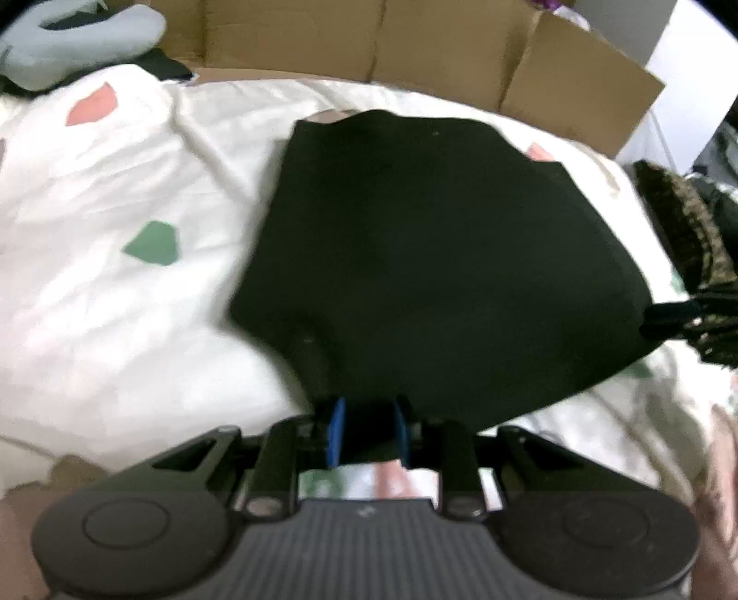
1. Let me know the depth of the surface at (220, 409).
Approximately 15.5 centimeters.
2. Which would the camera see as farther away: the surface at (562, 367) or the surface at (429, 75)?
That would be the surface at (429, 75).
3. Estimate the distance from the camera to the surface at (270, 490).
6.1 centimeters from the camera.
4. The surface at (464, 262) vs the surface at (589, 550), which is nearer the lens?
The surface at (589, 550), by the look of it.
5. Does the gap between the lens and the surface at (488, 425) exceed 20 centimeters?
No.
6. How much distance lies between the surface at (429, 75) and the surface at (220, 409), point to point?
Approximately 52.8 centimeters.
